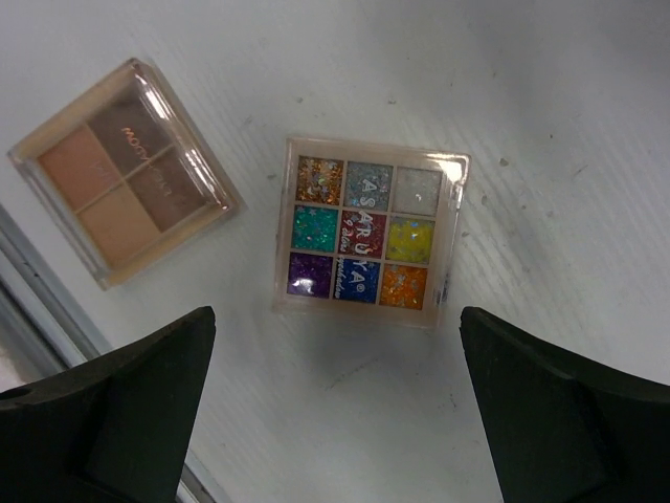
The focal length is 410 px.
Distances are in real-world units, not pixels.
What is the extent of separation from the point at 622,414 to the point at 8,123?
0.740 ft

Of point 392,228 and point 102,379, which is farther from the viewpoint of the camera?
point 392,228

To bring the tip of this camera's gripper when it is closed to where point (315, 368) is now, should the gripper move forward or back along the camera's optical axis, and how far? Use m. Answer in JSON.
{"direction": "forward", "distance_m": 0.031}

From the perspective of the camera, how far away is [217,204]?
0.167 m

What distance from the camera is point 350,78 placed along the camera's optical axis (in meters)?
0.158

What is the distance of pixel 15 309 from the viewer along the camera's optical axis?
0.186m

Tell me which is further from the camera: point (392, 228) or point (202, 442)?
point (202, 442)

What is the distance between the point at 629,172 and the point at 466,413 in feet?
0.388

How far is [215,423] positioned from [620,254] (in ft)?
0.618

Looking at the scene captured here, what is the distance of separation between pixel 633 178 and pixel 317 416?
0.163 meters

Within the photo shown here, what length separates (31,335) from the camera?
0.187 metres

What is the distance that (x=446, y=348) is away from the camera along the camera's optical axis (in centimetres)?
17.5

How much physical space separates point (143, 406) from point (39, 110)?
0.466 feet

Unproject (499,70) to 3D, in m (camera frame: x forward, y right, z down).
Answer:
(0.154, 0.060, -0.069)

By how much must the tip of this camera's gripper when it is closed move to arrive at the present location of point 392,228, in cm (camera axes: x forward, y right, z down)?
(1.6, 2.3, -3.3)

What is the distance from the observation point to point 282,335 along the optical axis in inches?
7.02

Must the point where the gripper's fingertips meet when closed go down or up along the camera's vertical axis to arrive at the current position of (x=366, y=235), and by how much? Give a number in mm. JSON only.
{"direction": "up", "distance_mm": 31}

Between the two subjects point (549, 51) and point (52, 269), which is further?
point (52, 269)

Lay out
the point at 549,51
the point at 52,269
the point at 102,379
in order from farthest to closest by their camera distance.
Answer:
the point at 52,269
the point at 549,51
the point at 102,379

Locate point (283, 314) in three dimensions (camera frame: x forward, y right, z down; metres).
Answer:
(0.177, -0.024, 0.026)

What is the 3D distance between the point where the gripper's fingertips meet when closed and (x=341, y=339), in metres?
0.031

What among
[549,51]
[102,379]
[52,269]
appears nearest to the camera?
[102,379]

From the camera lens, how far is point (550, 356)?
95mm

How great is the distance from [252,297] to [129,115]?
0.088 m

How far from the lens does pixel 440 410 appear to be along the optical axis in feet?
0.590

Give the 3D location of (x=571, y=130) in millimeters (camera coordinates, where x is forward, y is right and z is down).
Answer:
(156, 89, -47)

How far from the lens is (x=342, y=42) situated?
15.6 centimetres
